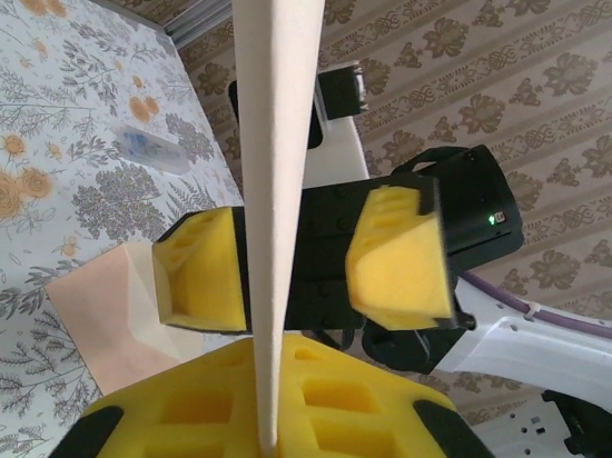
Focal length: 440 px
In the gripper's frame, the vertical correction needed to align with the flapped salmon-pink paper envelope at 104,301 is 19.5 cm down.
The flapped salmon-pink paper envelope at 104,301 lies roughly 35.4 cm from the fingertips.
